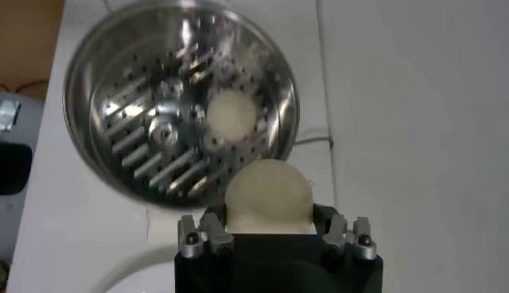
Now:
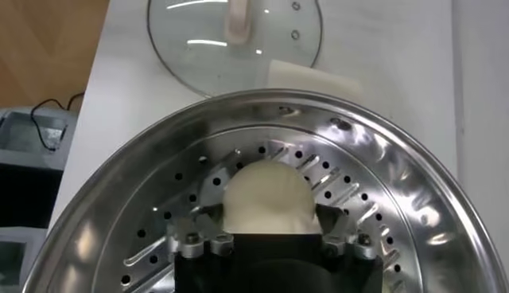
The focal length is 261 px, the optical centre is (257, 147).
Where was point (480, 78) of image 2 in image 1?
[334, 47]
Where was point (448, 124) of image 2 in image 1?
[316, 75]
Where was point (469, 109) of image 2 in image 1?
[328, 65]
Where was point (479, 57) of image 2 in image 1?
[333, 34]
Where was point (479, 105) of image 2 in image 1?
[334, 63]
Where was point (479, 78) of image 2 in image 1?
[333, 47]
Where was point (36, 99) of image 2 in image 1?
out of view
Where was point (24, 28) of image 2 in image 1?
out of view
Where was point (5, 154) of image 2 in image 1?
out of view
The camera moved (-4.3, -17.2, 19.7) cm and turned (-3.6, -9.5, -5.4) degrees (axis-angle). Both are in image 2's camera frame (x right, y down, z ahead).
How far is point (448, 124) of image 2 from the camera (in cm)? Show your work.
Same point in image 1: (316, 75)
Lens distortion: small
Corrected for the turn = (316, 75) rotated by (3.6, 9.5, 5.4) degrees = (373, 61)
Shift in x = 373 − 448 = -75 px
Pixels from centre = 373 − 257 = 116 px
Depth = (focal length × move right − pixels from centre × move ahead) / shift = (261 × (-4.3) − 116 × 19.7) / (-75) = (-1122.3 − 2285.2) / (-75) = -3407.5 / (-75) = 45.4 cm
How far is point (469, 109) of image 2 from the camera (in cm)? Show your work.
Same point in image 1: (328, 65)
Lens distortion: small
Corrected for the turn = (328, 65) rotated by (3.6, 9.5, 5.4) degrees = (388, 50)
Shift in x = 388 − 469 = -81 px
Pixels from centre = 388 − 257 = 131 px
Depth = (focal length × move right − pixels from centre × move ahead) / shift = (261 × (-4.3) − 131 × 19.7) / (-81) = (-1122.3 − 2580.7) / (-81) = -3703 / (-81) = 45.7 cm
